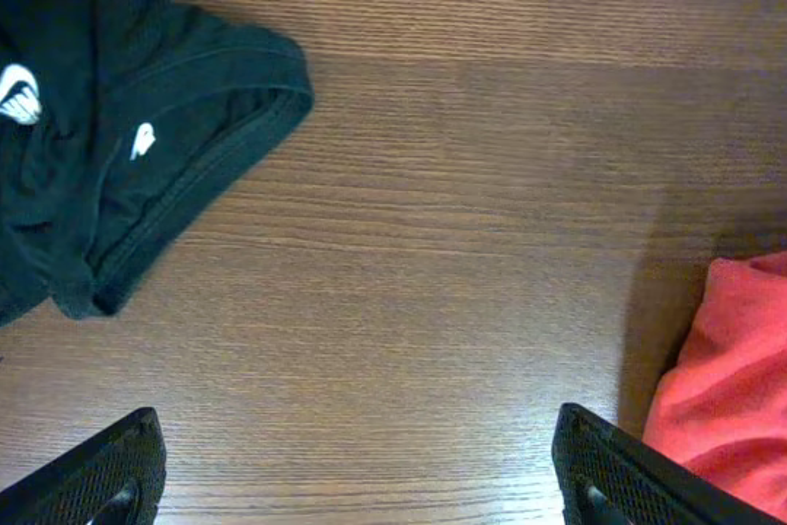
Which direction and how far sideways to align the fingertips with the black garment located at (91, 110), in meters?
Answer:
left: 0.13 metres
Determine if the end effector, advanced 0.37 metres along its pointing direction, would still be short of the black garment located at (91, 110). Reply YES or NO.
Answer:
NO
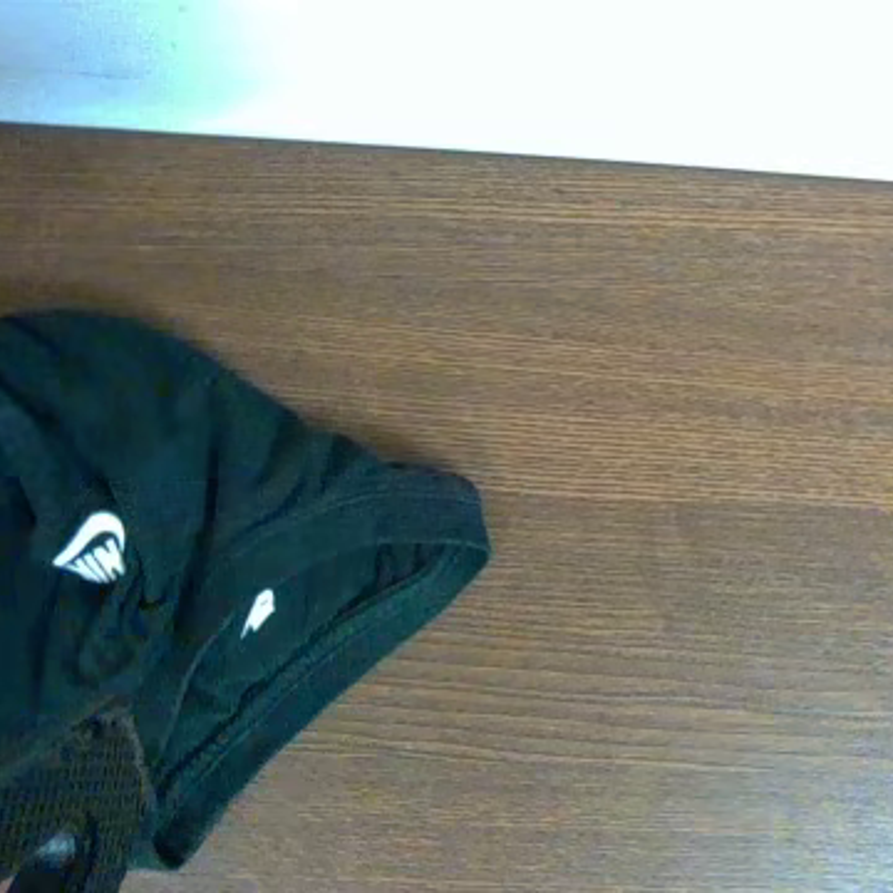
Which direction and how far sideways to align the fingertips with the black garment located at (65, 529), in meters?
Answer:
left: 0.17 metres
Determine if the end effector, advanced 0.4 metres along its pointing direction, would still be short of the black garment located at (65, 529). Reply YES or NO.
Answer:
NO
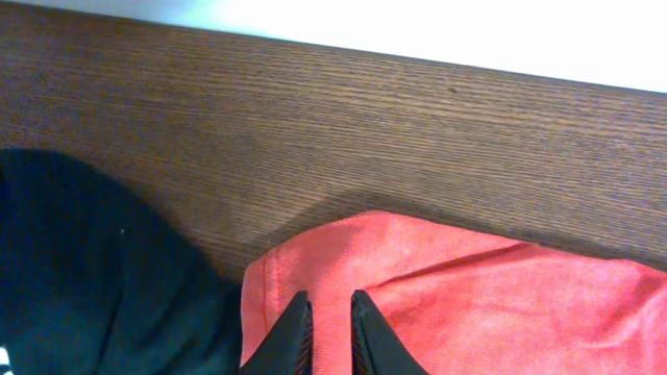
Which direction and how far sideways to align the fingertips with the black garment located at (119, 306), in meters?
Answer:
left: 0.08 metres
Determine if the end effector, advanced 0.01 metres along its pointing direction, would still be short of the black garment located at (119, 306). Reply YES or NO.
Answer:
YES
